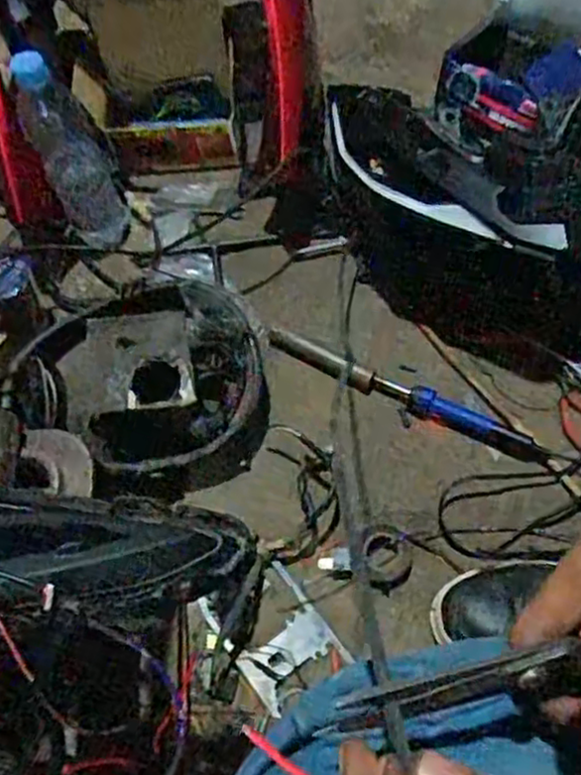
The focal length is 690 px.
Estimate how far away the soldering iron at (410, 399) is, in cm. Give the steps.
Opposite edges: (269, 332), (547, 462)
Physical span across the view ≈ 32.7 cm
Span in pixels = sqrt((547 - 269)^2 + (462 - 332)^2) = 307 px
Distance = focal length * physical span / span in pixels = 690 * 32.7 / 307 = 73.5 cm
